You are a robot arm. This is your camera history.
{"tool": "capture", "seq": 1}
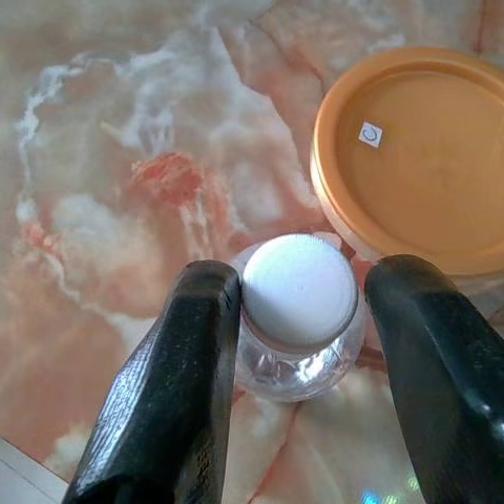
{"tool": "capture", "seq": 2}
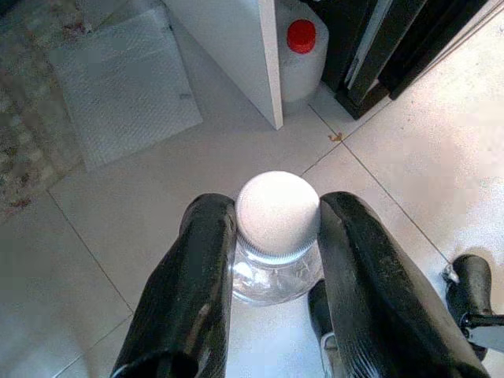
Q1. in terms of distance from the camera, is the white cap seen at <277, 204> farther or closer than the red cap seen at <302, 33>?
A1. Closer

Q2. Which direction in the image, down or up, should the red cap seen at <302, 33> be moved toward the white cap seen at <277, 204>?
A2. Down

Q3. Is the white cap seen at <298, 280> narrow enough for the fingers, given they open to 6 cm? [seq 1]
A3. Yes

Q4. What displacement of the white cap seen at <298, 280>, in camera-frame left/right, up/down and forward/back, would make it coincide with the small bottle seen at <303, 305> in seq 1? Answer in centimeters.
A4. Right: 0.1 cm, then down: 0.5 cm, then back: 0.2 cm

